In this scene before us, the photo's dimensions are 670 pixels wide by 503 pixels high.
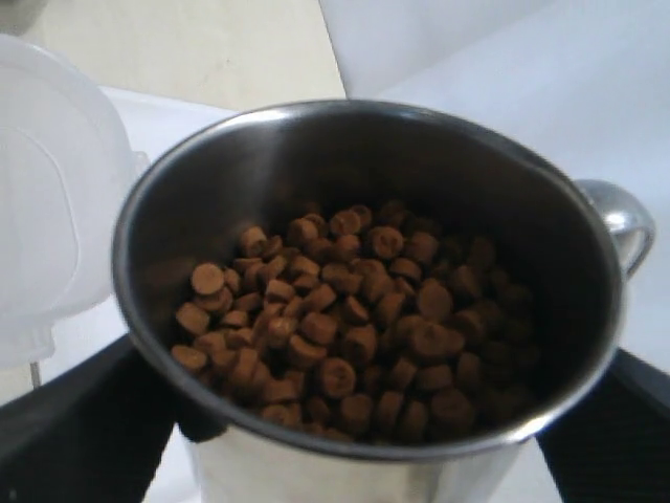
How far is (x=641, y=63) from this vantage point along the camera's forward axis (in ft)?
1.229

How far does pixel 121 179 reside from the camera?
16.5cm

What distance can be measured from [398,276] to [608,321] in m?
0.045

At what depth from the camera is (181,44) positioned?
0.412 metres

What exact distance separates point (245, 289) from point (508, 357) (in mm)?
59

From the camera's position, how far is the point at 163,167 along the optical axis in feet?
0.347

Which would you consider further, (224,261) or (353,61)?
(353,61)

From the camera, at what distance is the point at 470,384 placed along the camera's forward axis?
0.101 m

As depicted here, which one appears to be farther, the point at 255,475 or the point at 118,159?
the point at 118,159

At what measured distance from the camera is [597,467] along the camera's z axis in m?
0.086

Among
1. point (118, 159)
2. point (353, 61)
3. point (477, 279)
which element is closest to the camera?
point (477, 279)

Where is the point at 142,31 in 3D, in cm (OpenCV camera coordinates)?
(-14.2, -14.8, 38.7)

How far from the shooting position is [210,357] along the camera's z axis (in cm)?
10.3

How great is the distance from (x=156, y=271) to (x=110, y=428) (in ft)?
0.103

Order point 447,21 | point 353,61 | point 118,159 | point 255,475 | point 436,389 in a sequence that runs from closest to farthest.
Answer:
point 255,475
point 436,389
point 118,159
point 447,21
point 353,61

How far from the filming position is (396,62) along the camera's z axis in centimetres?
51.2

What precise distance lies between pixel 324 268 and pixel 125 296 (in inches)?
1.83

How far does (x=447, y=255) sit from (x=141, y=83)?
0.316 metres

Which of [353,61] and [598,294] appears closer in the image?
[598,294]

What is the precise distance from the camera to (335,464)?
0.218 feet

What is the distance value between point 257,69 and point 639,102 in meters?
0.311

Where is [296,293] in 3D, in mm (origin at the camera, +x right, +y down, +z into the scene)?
(-8, 14, 114)

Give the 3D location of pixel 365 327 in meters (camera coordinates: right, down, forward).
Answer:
(0.007, 0.020, 0.107)
